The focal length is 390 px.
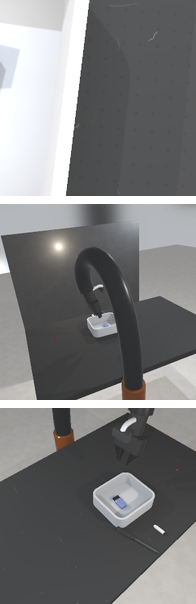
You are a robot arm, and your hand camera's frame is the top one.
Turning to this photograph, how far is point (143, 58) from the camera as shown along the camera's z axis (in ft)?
0.830

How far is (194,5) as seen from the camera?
0.856ft

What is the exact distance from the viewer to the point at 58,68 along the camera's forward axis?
0.229 metres

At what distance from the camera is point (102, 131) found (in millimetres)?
247

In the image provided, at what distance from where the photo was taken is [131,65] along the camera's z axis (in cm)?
25.1
